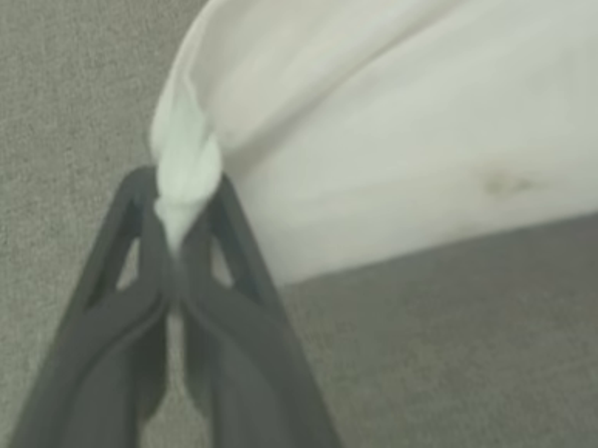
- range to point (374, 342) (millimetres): 206
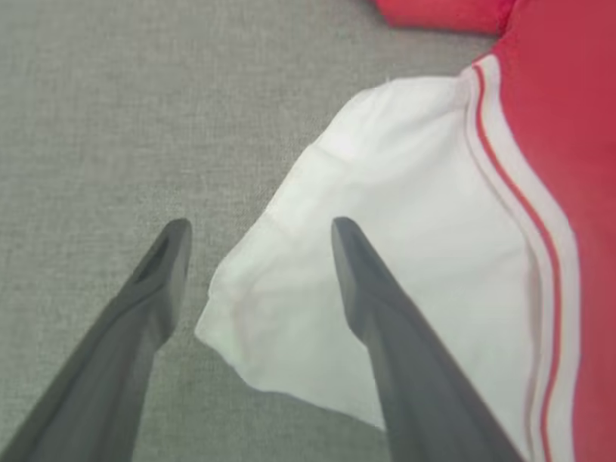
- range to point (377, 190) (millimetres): 150
